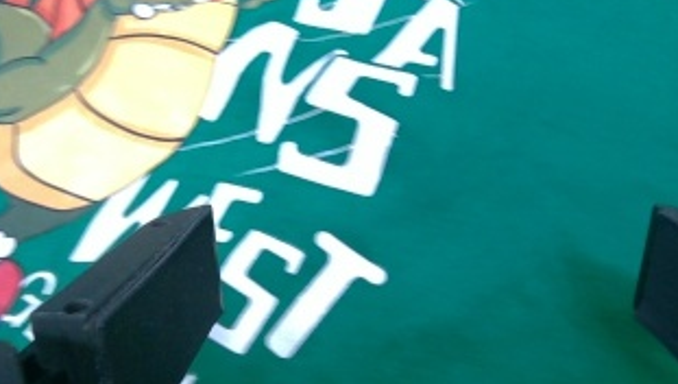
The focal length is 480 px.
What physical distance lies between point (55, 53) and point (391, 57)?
0.365 ft

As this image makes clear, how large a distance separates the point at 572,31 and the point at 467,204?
7.4 cm

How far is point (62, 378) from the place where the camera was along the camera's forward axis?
0.198 feet

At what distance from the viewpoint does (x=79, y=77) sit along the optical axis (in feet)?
0.521

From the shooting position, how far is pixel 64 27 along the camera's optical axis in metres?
0.172

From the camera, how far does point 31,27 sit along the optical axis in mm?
174

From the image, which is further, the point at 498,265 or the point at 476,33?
the point at 476,33

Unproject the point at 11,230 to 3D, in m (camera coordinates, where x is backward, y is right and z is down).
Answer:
(-0.134, -0.086, 0.010)

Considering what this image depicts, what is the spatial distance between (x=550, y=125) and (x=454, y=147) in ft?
0.095

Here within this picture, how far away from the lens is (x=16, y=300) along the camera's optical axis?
0.405 feet

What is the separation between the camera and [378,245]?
118 millimetres

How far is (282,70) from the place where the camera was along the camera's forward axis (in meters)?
0.149

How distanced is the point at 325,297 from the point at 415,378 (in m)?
0.028

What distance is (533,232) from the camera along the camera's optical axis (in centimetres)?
11.4

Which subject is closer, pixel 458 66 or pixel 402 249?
pixel 402 249

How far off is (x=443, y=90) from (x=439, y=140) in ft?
0.062

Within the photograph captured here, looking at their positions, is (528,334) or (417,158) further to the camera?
(417,158)

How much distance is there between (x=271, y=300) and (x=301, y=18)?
0.096 metres

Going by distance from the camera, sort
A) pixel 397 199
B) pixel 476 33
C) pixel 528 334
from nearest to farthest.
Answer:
pixel 528 334 < pixel 397 199 < pixel 476 33

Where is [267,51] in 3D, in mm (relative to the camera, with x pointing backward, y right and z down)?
(-154, -22, -45)

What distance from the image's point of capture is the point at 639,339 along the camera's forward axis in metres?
0.099

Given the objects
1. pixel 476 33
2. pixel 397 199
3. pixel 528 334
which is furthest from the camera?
pixel 476 33

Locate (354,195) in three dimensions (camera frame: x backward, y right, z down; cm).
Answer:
(-12.5, 0.4, 0.1)
